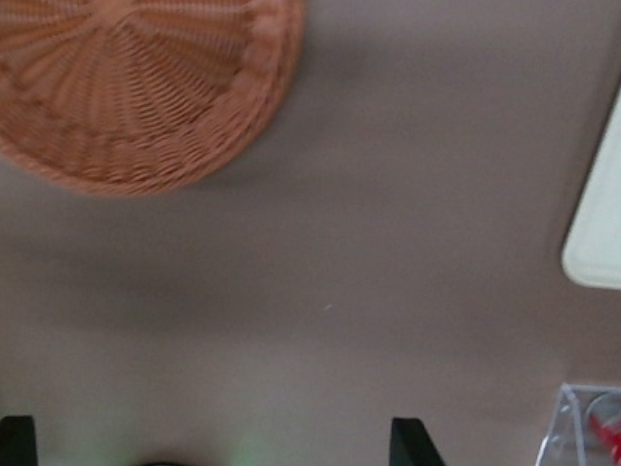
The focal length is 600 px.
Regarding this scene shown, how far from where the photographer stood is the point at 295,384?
0.653m

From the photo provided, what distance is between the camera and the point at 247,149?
52.7 cm

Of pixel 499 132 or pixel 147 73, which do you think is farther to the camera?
pixel 499 132

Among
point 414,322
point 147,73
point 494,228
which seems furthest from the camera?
point 414,322

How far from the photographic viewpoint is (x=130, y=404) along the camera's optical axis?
2.201ft

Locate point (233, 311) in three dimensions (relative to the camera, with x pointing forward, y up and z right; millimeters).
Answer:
(610, -81, -80)

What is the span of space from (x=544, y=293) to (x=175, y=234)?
359 mm

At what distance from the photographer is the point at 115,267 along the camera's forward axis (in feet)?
1.924

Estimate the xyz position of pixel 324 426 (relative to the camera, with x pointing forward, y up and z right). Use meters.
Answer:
(0.681, -0.219, 0.015)

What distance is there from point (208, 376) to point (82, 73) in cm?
34.3

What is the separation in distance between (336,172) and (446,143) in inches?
3.82

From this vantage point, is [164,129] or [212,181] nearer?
[164,129]

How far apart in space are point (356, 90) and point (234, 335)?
11.05 inches

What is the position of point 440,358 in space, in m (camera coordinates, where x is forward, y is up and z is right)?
(0.634, -0.130, 0.134)

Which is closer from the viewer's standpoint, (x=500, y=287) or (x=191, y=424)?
(x=500, y=287)

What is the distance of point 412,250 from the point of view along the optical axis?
57.5 centimetres

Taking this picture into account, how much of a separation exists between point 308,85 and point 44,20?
220 mm

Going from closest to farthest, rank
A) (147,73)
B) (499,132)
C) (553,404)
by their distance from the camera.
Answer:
(147,73), (499,132), (553,404)

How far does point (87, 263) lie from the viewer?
0.585 meters

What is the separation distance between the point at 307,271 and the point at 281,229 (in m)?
0.052

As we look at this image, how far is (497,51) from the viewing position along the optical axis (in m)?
0.490

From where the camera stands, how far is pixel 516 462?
2.298 ft

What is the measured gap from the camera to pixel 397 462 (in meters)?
0.140
